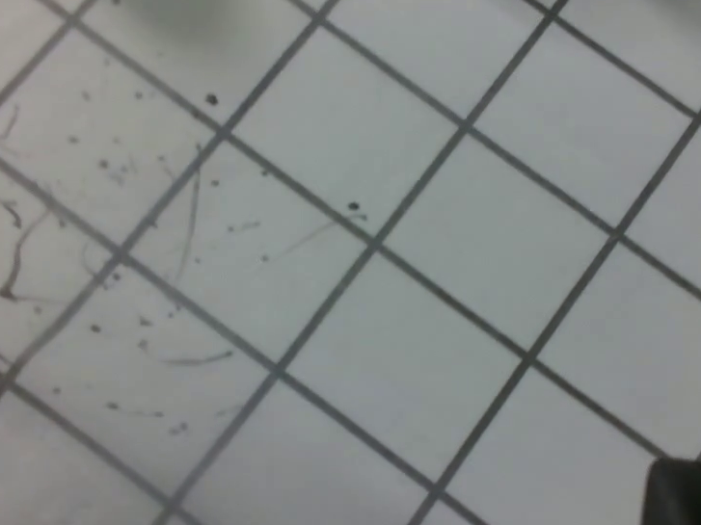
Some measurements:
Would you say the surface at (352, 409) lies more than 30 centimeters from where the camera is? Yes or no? No
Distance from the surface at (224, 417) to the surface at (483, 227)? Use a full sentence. The surface at (483, 227) and the surface at (224, 417) sit about 8.0 centimeters from each other.
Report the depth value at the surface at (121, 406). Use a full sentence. Looking through the camera, the surface at (121, 406) is about 20.9 centimeters away.
